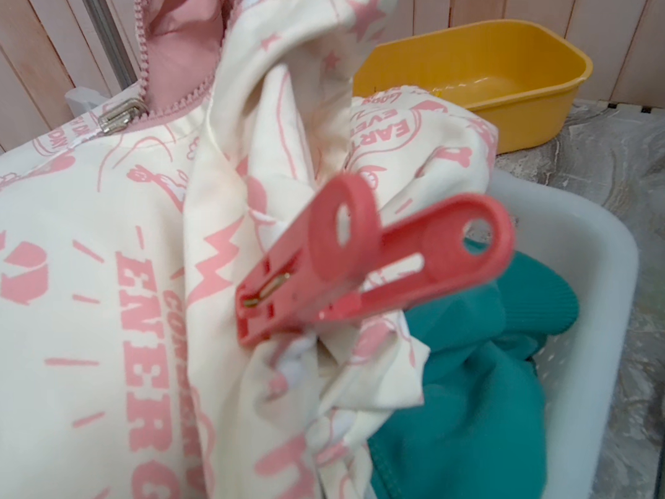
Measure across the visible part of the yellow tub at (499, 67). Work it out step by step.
True span ≈ 18.9 cm
Edges: (399, 40), (569, 109)
Span in the image = √((569 − 399)² + (109 − 40)²) = 183 px
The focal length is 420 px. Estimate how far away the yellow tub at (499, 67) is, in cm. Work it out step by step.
Distance from the camera = focal length × true span / span in the image = 420 × 18.9 / 183 = 43.4 cm
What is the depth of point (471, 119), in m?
0.17
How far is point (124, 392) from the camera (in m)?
0.09
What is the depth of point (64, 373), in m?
0.08
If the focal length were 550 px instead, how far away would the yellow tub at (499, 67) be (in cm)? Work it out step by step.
Distance from the camera = focal length × true span / span in the image = 550 × 18.9 / 183 = 56.8 cm
